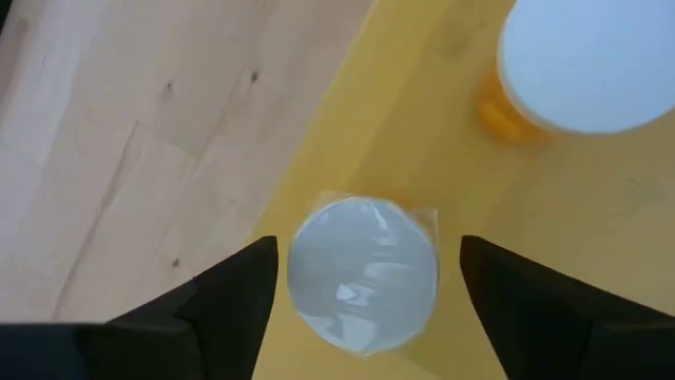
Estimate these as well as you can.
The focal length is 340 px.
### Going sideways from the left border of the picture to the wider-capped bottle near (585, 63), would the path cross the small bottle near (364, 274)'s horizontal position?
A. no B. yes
B.

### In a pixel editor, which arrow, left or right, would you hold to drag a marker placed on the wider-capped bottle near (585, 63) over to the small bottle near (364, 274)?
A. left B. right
A.

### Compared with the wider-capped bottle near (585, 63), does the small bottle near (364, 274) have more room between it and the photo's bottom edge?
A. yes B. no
B.

